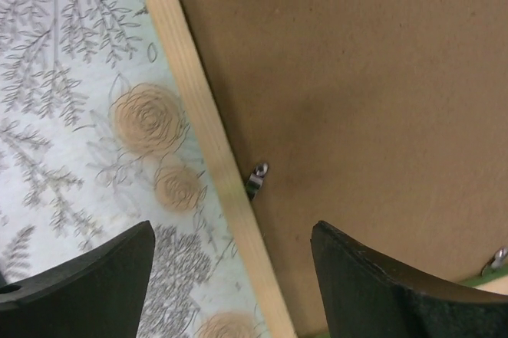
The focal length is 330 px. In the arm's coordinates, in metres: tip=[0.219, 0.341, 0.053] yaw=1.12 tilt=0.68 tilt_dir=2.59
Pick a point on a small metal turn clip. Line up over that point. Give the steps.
Small metal turn clip: pixel (253, 184)
Spot straight below the gripper: (227, 211)
Error right in the image ≈ 0.015 m
Error up in the image ≈ 0.013 m
Image right, in the arm's axes = (cos(yaw), sin(yaw)) = (cos(1.12), sin(1.12)) = (0.436, 0.900)
Image up, in the arm's axes = (-sin(yaw), cos(yaw)) = (-0.900, 0.436)
Move = error right × image right + error up × image up = 0.015 × (0.436, 0.900) + 0.013 × (-0.900, 0.436) = (-0.005, 0.019) m
Goal = tip + move = (0.219, 0.341) + (-0.005, 0.019) = (0.214, 0.360) m
Distance to move = √((-0.005)² + 0.019²) = 0.01965 m
Lined up before the move (within 0.02 m)? 0.01965 < 0.02, so yes
